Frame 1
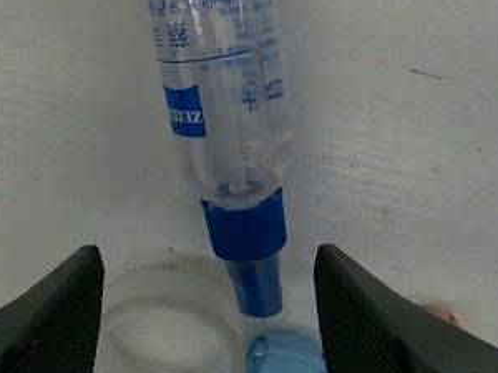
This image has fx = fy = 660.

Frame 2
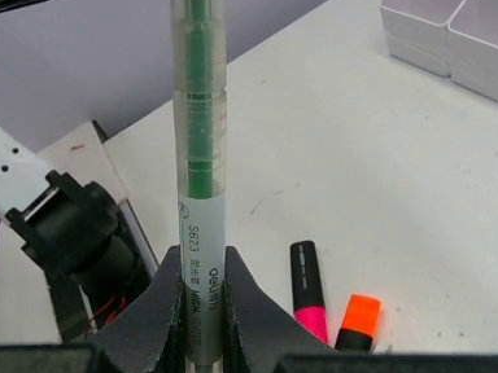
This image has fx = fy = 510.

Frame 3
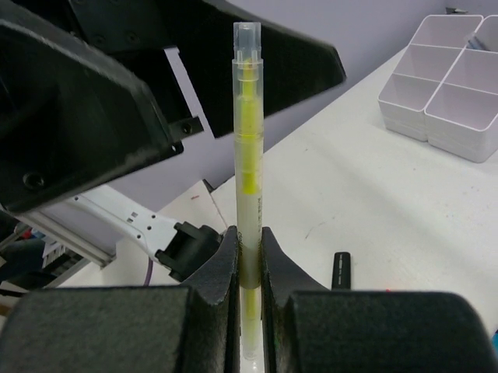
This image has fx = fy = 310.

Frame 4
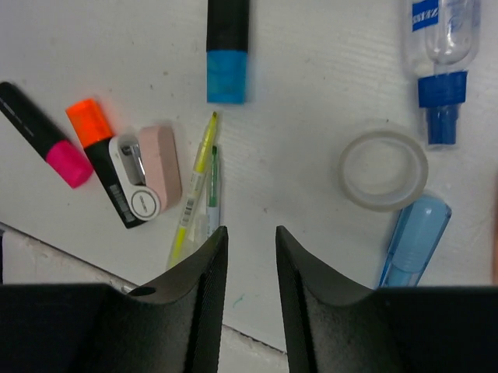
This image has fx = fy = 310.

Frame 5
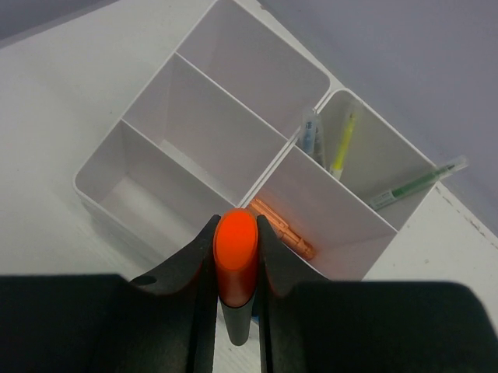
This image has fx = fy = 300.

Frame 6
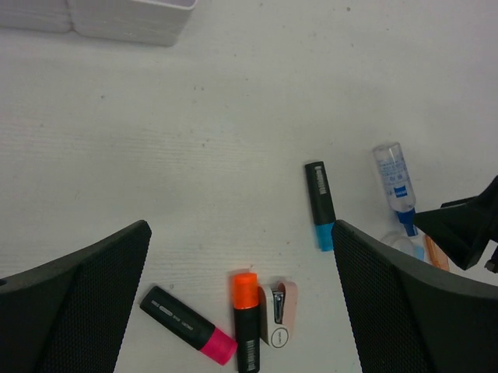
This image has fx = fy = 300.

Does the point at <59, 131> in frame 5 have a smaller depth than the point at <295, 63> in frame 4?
No.
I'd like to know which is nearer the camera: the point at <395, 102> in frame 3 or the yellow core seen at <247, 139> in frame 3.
yellow core seen at <247, 139> in frame 3
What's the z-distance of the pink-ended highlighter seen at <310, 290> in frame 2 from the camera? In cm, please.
45.1
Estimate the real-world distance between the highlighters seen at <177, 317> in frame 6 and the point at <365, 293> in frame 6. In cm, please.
22.2
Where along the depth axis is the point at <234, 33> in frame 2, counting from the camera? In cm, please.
76.4
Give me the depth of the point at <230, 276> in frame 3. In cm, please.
8.7
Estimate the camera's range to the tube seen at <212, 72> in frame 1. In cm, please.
15.8
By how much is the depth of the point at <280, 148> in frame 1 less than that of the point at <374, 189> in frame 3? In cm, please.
33.9
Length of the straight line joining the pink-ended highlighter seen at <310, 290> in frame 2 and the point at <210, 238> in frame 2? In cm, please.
36.0
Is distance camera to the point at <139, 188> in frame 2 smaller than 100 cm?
Yes.
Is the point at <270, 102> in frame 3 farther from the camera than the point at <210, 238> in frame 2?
Yes.
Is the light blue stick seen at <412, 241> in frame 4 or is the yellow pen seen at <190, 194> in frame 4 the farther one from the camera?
yellow pen
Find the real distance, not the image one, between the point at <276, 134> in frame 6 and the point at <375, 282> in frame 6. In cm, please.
26.0
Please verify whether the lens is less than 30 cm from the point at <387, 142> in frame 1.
Yes.
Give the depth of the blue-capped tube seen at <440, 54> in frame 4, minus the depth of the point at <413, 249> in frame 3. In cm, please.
-27.1
